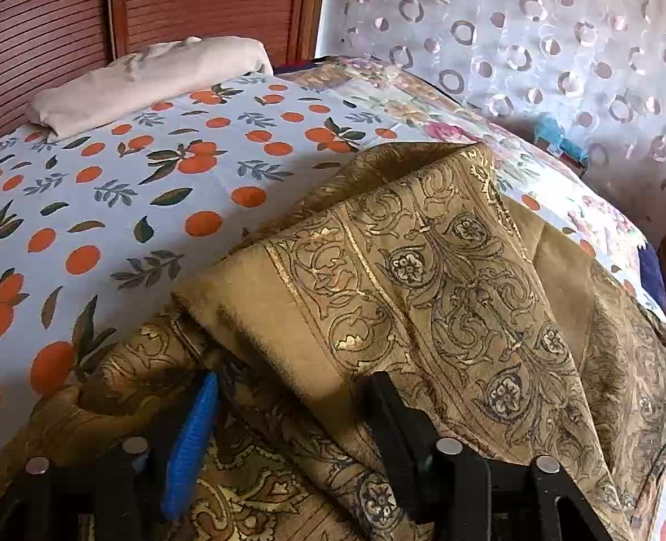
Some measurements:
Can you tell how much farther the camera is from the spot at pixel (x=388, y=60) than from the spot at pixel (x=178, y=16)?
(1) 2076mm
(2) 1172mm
2
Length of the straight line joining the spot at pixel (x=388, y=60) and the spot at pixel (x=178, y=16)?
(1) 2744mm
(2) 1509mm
2
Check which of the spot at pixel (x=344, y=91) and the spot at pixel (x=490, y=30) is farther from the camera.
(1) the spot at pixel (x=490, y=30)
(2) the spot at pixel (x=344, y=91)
1
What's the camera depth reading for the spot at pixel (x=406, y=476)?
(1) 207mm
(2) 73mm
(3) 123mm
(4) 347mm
2
